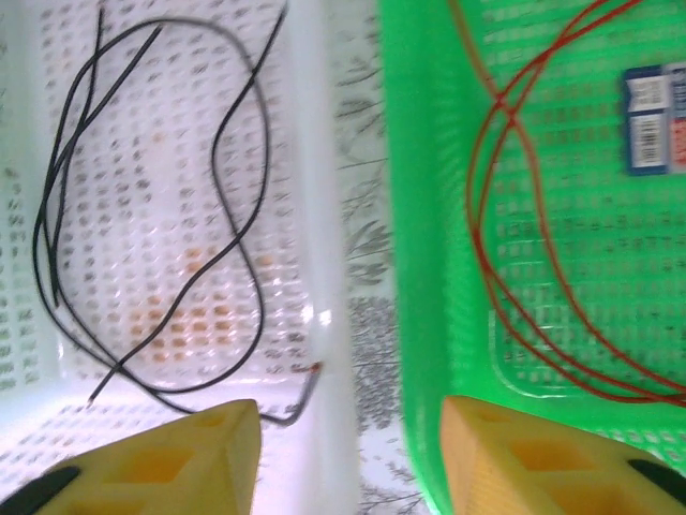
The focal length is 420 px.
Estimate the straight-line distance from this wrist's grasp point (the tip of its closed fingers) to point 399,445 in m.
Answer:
0.175

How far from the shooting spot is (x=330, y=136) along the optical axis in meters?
0.143

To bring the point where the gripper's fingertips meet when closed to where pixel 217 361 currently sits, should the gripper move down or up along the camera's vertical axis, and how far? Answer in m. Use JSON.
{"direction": "down", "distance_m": 0.030}

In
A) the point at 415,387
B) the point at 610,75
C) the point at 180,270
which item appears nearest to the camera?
the point at 415,387

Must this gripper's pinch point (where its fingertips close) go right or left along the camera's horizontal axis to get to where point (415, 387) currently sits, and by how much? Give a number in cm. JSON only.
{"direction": "right", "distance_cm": 2.3}

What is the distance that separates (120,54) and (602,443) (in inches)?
12.66

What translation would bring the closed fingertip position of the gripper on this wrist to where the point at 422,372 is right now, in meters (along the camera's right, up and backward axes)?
(0.026, -0.006, -0.056)

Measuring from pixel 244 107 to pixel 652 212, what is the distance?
0.232m

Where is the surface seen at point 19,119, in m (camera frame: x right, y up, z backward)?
(-0.219, 0.092, -0.278)

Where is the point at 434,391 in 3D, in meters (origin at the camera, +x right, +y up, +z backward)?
(0.032, -0.048, -0.150)

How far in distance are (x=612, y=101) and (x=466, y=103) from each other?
74mm

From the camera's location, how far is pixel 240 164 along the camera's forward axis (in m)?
0.255

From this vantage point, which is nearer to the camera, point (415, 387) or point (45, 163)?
point (415, 387)

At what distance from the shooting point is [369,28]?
241mm

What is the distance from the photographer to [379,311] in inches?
9.73

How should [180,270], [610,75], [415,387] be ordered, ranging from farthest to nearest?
[180,270] > [610,75] > [415,387]

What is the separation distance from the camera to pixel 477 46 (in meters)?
0.225

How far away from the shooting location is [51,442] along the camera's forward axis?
0.238 m

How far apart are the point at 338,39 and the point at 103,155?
0.171m

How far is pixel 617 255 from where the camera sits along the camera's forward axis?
0.217m

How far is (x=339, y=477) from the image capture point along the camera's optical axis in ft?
0.476

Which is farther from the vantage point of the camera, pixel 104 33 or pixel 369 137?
pixel 104 33

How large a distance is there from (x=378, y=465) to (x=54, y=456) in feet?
0.598

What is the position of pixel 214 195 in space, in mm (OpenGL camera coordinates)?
(-82, 38, -260)

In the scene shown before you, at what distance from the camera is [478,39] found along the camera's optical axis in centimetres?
22.5

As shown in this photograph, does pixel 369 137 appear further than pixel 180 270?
No

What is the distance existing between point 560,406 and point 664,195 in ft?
0.399
